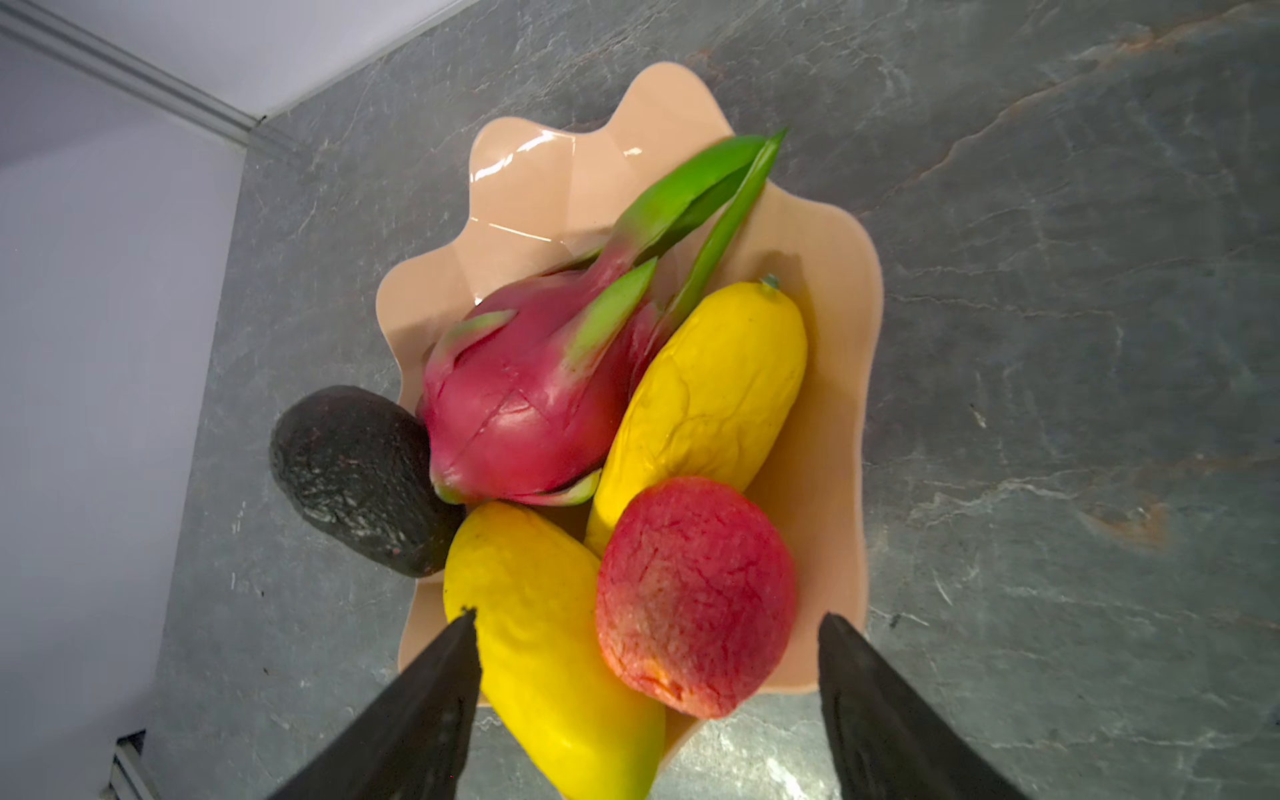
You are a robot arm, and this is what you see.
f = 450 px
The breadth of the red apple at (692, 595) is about 5.1 cm.
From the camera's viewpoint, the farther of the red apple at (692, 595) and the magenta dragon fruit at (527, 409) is the magenta dragon fruit.
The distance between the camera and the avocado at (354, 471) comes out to 18.3 cm.
